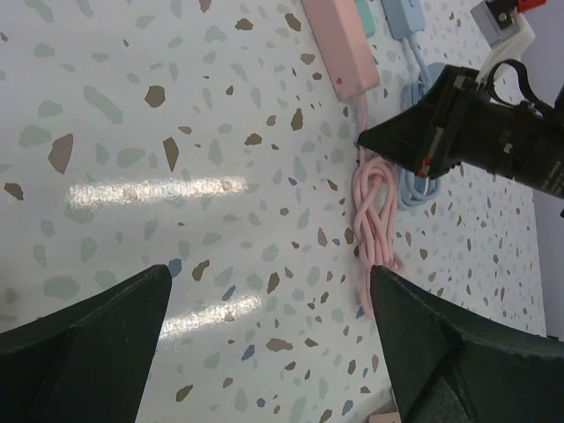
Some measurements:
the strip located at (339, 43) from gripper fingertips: 29.7 centimeters.
